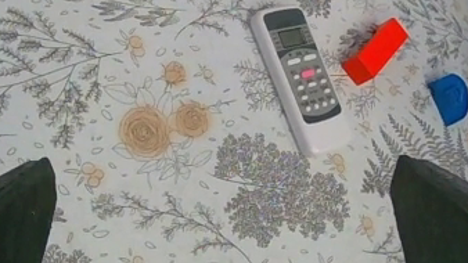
Query: How much does the remote near [294, 62] measure along its longest side? Tell me briefly.
Result: Maybe 13.1 centimetres.
Query: What's the distance from my viewpoint to the remote near [294, 62]? Answer in a sentence.
Result: It's roughly 51.2 centimetres from the lens.
